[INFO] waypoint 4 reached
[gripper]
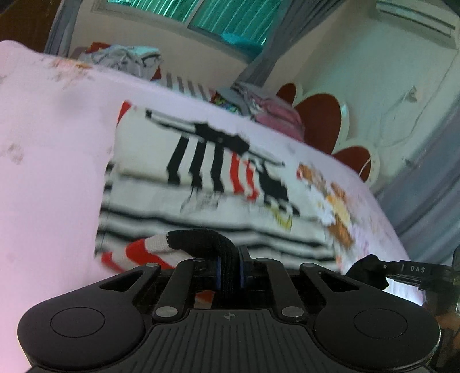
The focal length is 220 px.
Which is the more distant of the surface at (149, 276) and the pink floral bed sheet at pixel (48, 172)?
That would be the pink floral bed sheet at pixel (48, 172).

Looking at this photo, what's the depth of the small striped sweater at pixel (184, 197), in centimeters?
It's 31.3 cm away.

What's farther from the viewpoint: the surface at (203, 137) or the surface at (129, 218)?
the surface at (203, 137)

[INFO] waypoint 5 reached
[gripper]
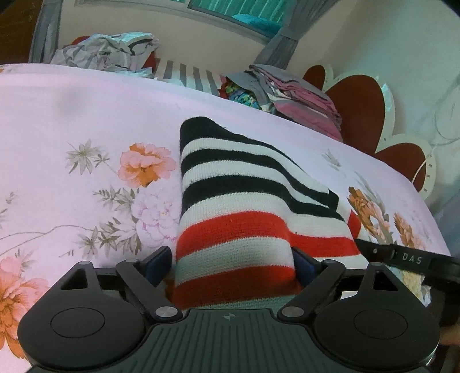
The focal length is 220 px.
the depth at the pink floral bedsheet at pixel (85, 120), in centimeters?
About 19.4 cm from the camera.

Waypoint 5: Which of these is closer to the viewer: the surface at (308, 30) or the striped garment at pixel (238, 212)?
Closer: the striped garment at pixel (238, 212)

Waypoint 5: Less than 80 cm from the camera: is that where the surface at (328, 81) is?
nope

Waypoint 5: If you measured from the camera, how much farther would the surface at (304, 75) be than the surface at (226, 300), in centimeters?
Something like 142.8 cm.

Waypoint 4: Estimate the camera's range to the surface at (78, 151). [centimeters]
The surface at (78, 151) sits about 25.6 cm away.

